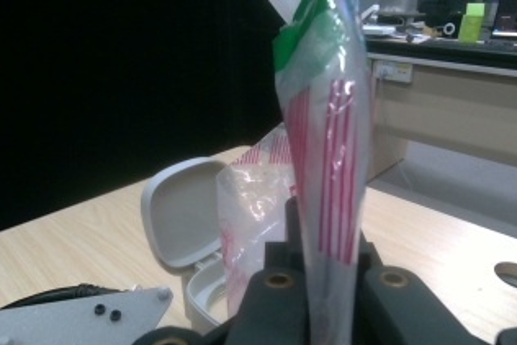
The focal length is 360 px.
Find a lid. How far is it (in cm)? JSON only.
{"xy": [179, 193], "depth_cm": 24.2}
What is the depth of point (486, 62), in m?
1.153
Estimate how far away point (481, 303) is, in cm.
37.8
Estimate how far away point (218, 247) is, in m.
0.278
